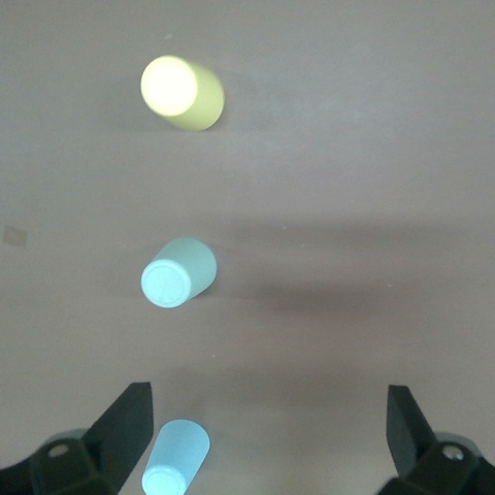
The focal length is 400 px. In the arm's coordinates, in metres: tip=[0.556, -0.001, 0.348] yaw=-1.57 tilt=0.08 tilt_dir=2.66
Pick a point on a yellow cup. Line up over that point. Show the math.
Yellow cup: at (179, 88)
Going straight down, the gripper lands at: (299, 244)
Error right in the picture ≈ -0.114 m
Error up in the picture ≈ 0.173 m
Picture right, in the arm's axes = (cos(yaw), sin(yaw)) = (cos(-1.57), sin(-1.57)) = (0.001, -1.000)
Picture up, in the arm's axes = (-sin(yaw), cos(yaw)) = (1.000, 0.001)
Move = error right * picture right + error up * picture up = -0.114 * (0.001, -1.000) + 0.173 * (1.000, 0.001) = (0.173, 0.114) m
Target = tip + move = (0.556, -0.001) + (0.173, 0.114) = (0.729, 0.113) m
Distance to move = sqrt(0.173^2 + 0.114^2) = 0.207 m
Lined up before moving (within 0.02 m)? 0.207 >= 0.02, so no
